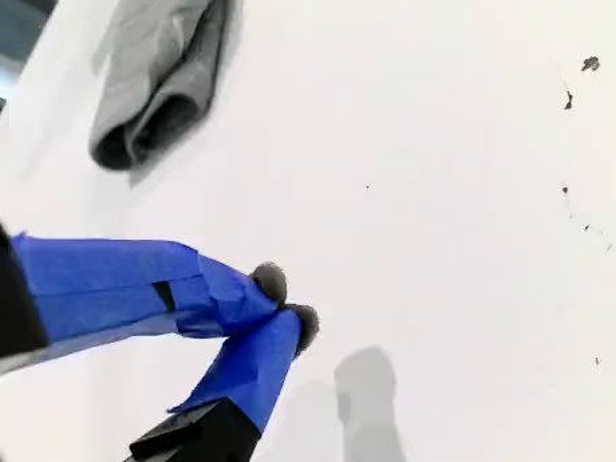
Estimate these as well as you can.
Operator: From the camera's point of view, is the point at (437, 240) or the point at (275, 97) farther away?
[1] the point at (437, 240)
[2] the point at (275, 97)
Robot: [2]
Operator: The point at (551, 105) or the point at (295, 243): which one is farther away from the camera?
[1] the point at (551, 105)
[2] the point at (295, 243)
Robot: [2]
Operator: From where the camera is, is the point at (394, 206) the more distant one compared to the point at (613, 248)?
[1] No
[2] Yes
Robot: [2]
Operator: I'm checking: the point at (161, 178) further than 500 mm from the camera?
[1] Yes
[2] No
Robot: [2]
